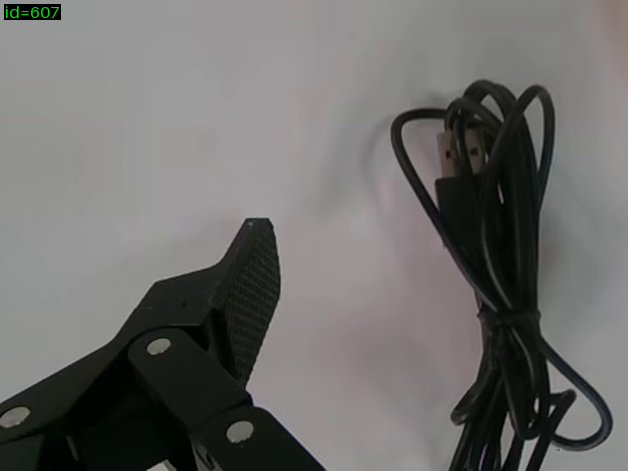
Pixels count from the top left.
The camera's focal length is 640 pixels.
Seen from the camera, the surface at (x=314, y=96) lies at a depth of one hundred eighty-two millimetres.
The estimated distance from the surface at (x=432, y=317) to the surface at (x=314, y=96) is seventy-four millimetres.
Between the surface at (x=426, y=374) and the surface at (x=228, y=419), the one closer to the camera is the surface at (x=228, y=419).
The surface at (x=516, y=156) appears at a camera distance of one hundred sixty-seven millimetres.
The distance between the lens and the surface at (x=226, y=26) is one hundred seventy-eight millimetres.
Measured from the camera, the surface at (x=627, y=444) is two hundred millimetres away.
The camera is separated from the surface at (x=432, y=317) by one hundred ninety millimetres.
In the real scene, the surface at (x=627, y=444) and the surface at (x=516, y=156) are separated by one hundred nine millimetres, point to point.
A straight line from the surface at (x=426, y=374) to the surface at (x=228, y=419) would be one hundred fourteen millimetres long.
